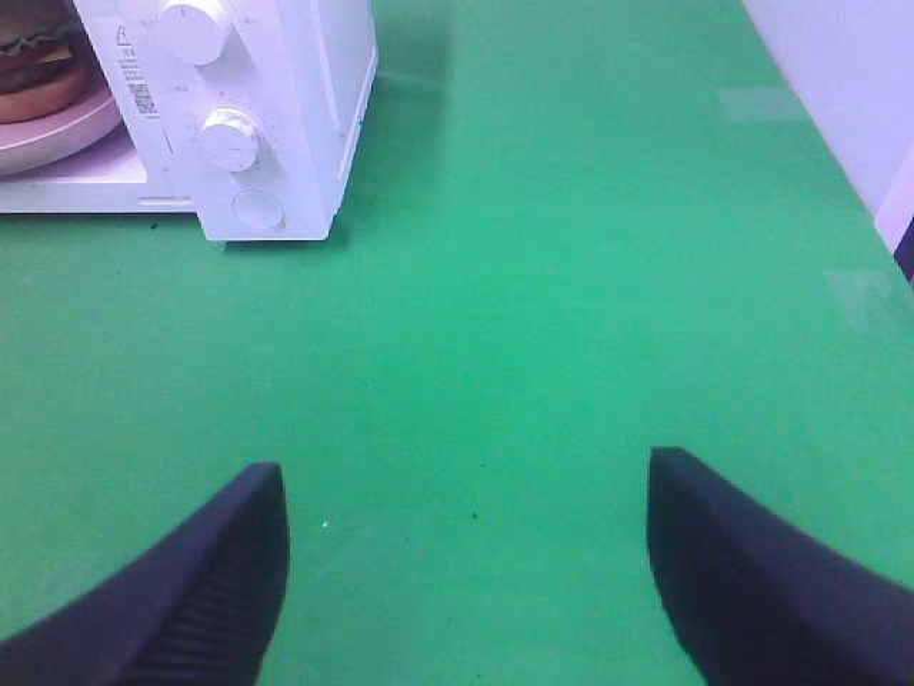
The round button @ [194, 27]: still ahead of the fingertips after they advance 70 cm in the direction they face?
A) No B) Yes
A
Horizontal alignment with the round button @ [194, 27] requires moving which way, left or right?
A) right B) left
B
